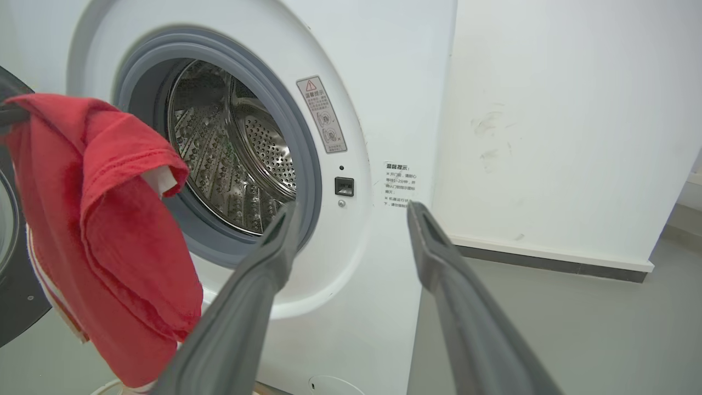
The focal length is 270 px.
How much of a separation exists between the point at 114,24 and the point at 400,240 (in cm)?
44.4

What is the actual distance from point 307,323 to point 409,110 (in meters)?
0.34

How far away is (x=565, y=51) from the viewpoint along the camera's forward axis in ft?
2.18

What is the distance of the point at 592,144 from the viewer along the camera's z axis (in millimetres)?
718

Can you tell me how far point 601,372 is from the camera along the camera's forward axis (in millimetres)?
569

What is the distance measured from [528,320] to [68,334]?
123.1 cm

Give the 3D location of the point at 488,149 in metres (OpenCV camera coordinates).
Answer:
(0.422, -0.137, 0.811)

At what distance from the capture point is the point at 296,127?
303 mm

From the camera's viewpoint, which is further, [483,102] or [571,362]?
[483,102]

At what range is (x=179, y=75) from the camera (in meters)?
0.42

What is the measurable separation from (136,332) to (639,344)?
102.1 cm

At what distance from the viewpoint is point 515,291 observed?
80.4 cm

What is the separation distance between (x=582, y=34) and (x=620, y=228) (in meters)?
0.56

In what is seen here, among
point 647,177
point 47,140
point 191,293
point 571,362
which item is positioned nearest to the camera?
point 47,140

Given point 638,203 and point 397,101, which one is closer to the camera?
point 397,101

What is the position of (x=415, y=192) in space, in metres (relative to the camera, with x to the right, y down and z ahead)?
(0.067, -0.002, 0.271)

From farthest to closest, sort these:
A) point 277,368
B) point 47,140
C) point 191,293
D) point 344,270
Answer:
point 277,368, point 344,270, point 191,293, point 47,140

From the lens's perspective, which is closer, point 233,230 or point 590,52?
point 233,230

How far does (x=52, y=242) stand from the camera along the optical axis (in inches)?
7.24

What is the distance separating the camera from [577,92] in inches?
27.05

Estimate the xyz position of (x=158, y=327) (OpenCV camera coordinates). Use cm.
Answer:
(-17.4, 12.2, 24.0)

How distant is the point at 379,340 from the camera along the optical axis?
378 millimetres

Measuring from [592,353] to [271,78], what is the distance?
2.947ft
